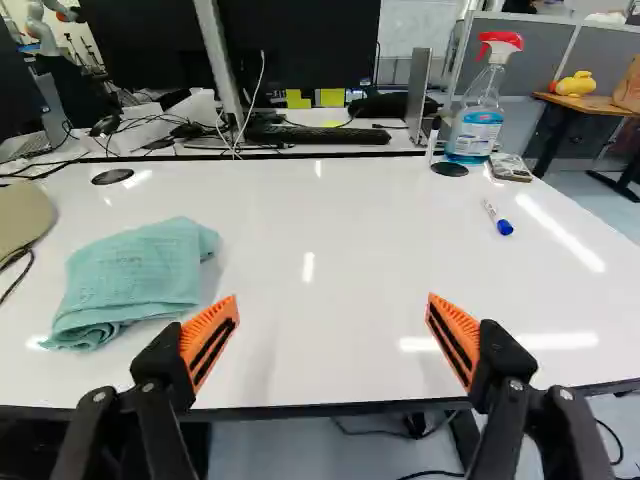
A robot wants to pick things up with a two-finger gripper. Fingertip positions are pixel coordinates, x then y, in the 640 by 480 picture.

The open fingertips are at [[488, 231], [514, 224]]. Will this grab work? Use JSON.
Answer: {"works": true}

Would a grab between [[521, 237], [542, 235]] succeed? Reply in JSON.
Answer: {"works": false, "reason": "misses"}

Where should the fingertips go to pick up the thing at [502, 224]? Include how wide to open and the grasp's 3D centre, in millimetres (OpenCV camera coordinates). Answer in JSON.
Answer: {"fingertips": [[483, 220], [523, 241]], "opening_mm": 70, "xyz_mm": [290, -33, 398]}

